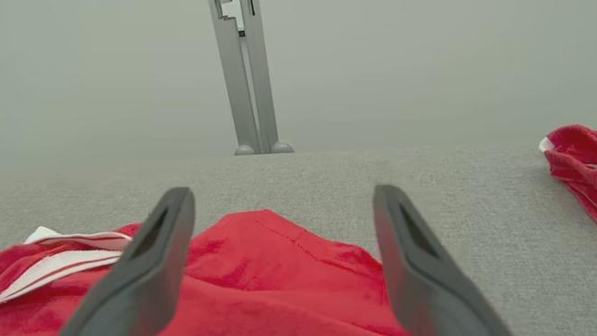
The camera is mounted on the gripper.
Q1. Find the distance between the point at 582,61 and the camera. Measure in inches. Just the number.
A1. 27.6

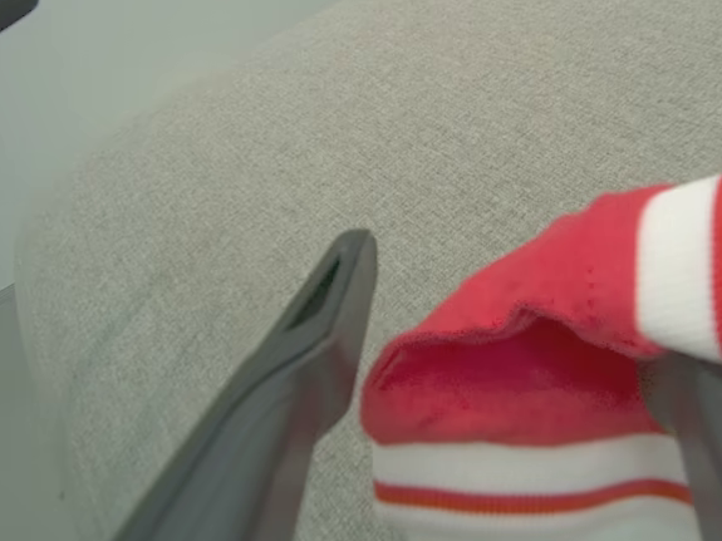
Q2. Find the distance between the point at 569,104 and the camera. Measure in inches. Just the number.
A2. 10.2

